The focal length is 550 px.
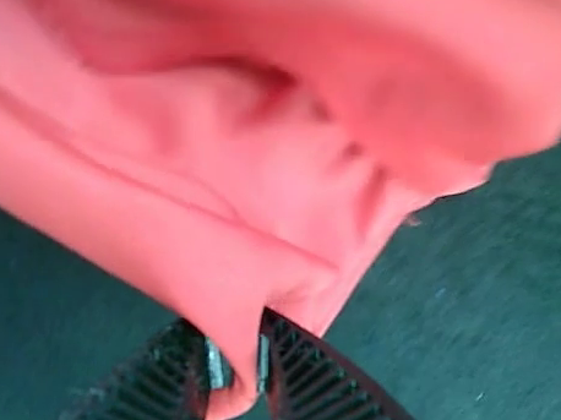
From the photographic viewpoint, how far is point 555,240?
183 millimetres

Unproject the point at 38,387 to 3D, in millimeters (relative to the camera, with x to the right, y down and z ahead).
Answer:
(-94, 69, 213)

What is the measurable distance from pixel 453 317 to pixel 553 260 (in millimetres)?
38

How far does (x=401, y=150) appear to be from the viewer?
160mm

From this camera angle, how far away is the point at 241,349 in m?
0.12

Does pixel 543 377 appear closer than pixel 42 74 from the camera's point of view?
No

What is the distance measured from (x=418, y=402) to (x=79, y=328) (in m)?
0.13

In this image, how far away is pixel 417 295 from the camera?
194mm

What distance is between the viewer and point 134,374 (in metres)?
0.10

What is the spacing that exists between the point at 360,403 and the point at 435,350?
0.12 meters

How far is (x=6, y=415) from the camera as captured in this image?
0.719ft

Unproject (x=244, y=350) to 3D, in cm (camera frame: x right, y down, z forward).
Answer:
(-0.8, 3.2, 12.2)

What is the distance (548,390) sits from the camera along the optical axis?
0.21m

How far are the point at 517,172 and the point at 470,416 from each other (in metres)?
0.10

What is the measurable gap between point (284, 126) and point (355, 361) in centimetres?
9.7

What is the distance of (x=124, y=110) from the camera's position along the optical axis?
15.0 centimetres

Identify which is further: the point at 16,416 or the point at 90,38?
the point at 16,416

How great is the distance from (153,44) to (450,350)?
146 millimetres

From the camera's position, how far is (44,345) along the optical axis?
8.10 inches

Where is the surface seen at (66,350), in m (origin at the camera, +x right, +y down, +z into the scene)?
(-0.080, 0.053, 0.206)

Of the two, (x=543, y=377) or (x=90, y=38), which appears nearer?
(x=90, y=38)
